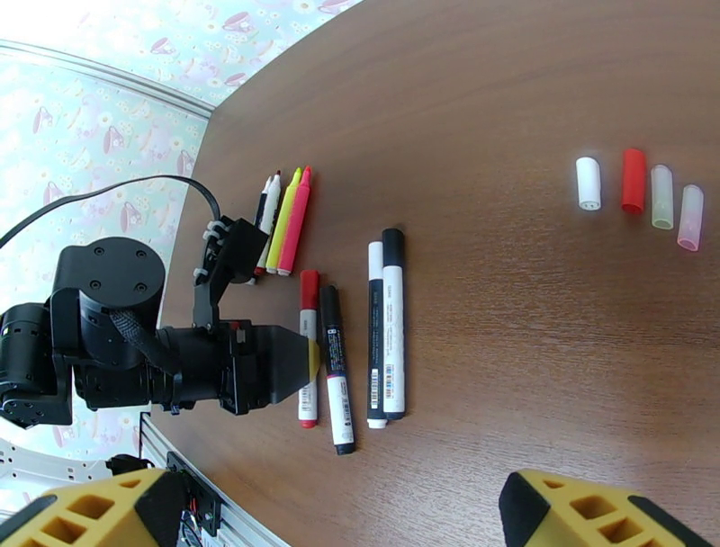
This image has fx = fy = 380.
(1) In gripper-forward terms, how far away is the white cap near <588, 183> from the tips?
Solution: 14.0 cm in the pointing direction.
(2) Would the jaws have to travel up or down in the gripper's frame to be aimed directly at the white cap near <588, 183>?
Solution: For pointing at the white cap near <588, 183>, the required vertical shift in gripper coordinates is up.
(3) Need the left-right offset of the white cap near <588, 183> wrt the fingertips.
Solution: Something like 14.1 cm to the right.
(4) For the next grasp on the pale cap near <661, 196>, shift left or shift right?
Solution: Should be right.
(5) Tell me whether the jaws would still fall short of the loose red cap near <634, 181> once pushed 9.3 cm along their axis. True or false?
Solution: True.
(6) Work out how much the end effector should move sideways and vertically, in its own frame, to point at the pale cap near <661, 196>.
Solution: The alignment correction needed for the pale cap near <661, 196> in the gripper's frame is 17.7 cm to the right and 6.9 cm up.
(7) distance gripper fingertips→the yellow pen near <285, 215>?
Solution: That's about 34.9 cm.
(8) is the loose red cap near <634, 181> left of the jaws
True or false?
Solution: False.
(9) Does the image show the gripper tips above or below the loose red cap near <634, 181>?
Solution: The gripper tips appear below the loose red cap near <634, 181> in the image.
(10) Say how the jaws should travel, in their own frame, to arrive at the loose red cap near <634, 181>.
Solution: It's 16.3 cm to the right, 7.2 cm up and 11.9 cm forward.
